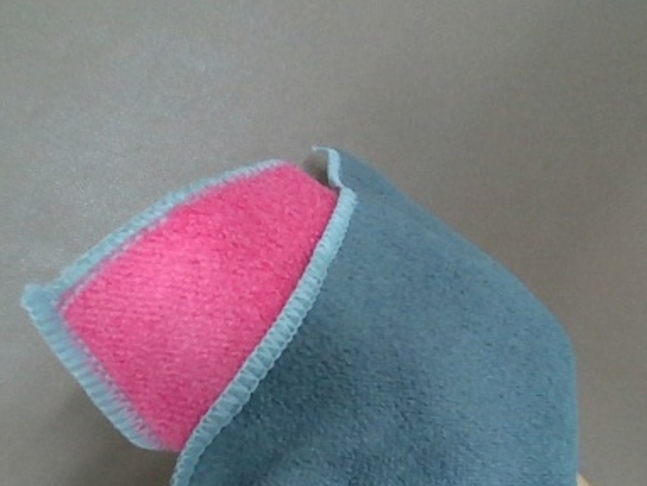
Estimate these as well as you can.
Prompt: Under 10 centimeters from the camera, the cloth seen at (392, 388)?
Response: No

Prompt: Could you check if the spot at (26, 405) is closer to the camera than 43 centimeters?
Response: Yes

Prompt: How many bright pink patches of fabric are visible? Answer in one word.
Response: One

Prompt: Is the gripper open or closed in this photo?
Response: The gripper's fingers can't be made out in this photo, so it isn't possible to tell.

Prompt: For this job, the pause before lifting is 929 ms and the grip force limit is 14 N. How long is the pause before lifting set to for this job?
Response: The pause before lifting is set to 929 ms.

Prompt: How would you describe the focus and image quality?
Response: Slightly soft and grainy

